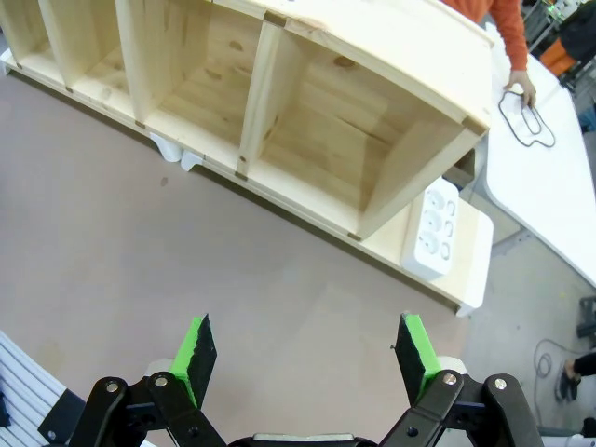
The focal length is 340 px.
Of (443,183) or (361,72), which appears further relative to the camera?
(443,183)

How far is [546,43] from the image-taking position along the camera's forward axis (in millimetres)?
2444

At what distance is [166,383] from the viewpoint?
3.53 inches

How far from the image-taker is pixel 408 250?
1.623ft

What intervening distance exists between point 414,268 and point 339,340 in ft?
0.519

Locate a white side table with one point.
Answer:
(548,185)

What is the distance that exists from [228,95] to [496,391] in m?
0.553

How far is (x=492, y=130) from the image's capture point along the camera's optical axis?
0.838 meters

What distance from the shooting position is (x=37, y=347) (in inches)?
14.54

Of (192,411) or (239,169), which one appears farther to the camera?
(239,169)

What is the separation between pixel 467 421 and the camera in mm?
87

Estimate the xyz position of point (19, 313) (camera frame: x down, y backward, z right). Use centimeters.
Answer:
(12.5, -37.8, -42.6)

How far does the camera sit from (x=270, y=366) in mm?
456

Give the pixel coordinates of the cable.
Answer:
[524,119]

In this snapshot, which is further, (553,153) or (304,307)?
(553,153)

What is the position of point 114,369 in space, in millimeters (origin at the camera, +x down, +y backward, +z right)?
(192, -396, -257)

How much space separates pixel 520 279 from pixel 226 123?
2092 mm

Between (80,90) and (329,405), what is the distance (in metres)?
0.659

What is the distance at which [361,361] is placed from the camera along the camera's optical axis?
0.490 meters
